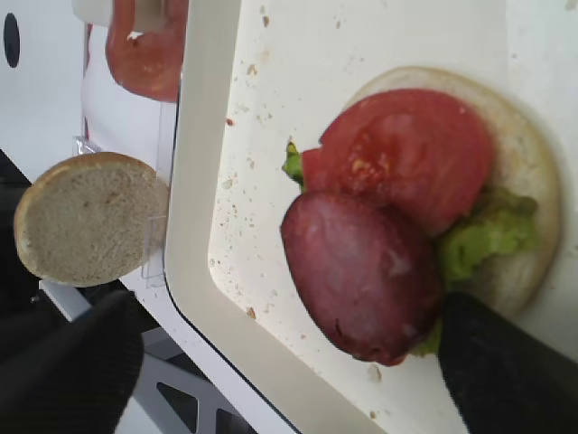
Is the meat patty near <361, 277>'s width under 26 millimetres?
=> No.
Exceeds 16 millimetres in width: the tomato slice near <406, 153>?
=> Yes.
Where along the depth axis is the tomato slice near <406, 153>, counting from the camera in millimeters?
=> 130 millimetres from the camera.
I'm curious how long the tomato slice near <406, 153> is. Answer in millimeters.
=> Around 49 millimetres long.
